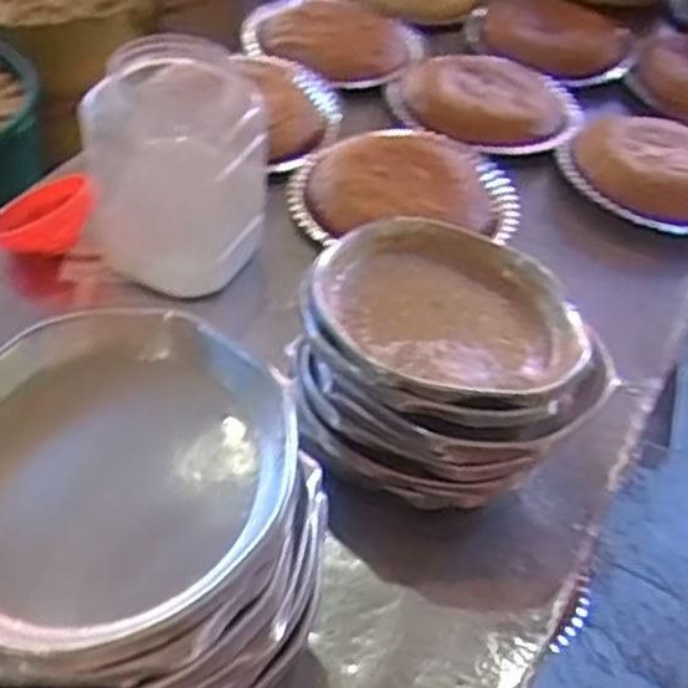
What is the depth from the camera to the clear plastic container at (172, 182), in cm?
72.5
